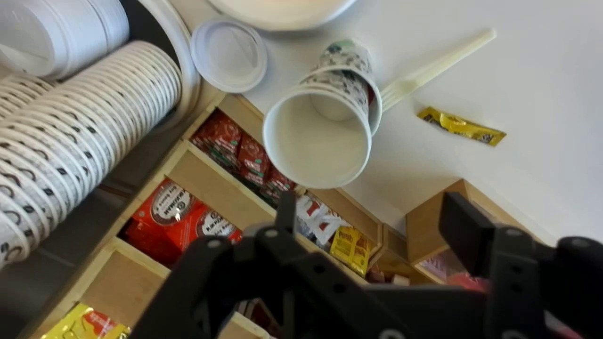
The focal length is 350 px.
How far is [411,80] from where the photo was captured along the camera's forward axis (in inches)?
16.17

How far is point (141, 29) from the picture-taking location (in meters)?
0.413

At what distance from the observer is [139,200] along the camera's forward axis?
34.0 cm

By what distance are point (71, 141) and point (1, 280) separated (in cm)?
20.2

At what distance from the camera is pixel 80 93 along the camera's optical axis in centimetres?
32.8

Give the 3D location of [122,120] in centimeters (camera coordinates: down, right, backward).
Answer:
(-5.1, -18.4, -35.0)

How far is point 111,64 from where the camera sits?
373 mm

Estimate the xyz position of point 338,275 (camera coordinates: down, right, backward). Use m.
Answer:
(0.028, 0.009, -0.092)

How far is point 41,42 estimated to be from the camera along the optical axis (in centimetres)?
33.3

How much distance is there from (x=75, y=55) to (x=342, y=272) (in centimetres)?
38.1

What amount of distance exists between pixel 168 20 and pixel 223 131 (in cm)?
14.0

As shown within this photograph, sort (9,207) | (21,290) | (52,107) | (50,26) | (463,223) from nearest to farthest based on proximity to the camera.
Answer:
(463,223), (9,207), (52,107), (50,26), (21,290)

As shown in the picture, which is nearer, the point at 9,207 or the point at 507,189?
the point at 9,207

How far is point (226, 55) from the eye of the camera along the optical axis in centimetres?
42.6

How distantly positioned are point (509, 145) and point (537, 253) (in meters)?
0.381

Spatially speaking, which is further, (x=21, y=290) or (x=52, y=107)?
(x=21, y=290)

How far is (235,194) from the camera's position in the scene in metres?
0.385

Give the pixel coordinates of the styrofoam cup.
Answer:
(315,141)
